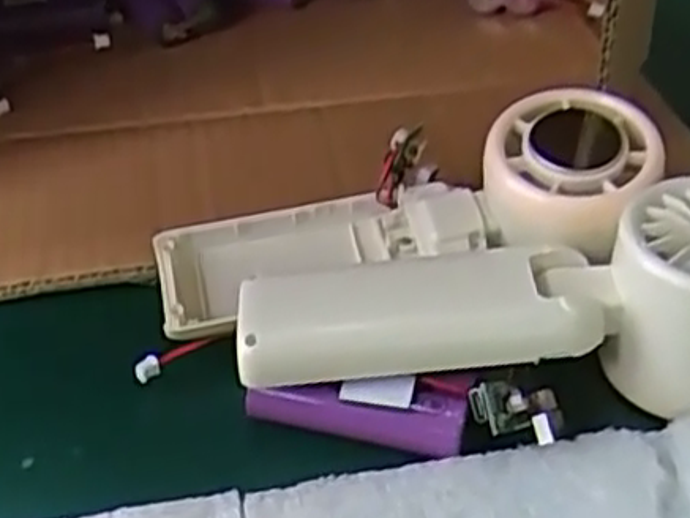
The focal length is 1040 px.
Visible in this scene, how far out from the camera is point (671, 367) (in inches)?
11.94

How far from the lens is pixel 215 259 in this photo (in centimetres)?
35.9

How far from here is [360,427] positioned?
302 millimetres

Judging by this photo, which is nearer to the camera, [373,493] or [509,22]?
[373,493]

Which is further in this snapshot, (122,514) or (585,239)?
(585,239)

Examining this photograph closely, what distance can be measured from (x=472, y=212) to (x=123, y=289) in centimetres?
12.5

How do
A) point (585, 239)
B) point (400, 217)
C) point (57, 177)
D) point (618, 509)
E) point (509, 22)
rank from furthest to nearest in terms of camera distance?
1. point (509, 22)
2. point (57, 177)
3. point (400, 217)
4. point (585, 239)
5. point (618, 509)

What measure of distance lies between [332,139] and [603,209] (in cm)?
16.9

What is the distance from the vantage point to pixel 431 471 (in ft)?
0.951

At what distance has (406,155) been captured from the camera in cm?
35.9

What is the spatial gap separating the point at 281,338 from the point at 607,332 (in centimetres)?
9.6

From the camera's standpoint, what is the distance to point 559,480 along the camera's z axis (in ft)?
0.930

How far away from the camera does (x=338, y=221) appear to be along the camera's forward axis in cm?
36.1

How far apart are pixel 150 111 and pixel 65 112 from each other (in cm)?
3.7

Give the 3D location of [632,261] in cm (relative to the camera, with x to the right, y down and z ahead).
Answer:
(8.3, 0.1, 30.0)

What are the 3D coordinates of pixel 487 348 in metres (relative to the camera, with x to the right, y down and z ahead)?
(0.040, 0.025, 0.297)

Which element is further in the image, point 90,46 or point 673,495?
point 90,46

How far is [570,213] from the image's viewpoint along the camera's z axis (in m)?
0.320

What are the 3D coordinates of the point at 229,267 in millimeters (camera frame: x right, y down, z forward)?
(-40, 3, 363)

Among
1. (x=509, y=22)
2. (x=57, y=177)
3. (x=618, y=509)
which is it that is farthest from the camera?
(x=509, y=22)

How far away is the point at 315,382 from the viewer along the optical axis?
29.9 centimetres

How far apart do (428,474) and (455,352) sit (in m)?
0.035

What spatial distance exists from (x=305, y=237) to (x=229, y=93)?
0.119m
